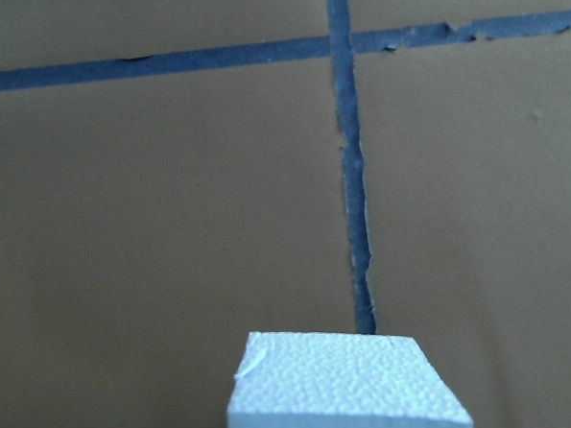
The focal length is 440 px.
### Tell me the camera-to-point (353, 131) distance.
about 19.4 cm

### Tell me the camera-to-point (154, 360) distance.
about 19.5 cm

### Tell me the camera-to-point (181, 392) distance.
about 19.2 cm

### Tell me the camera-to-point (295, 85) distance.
about 19.8 cm

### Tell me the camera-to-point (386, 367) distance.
about 9.8 cm

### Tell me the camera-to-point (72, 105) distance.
about 20.7 cm

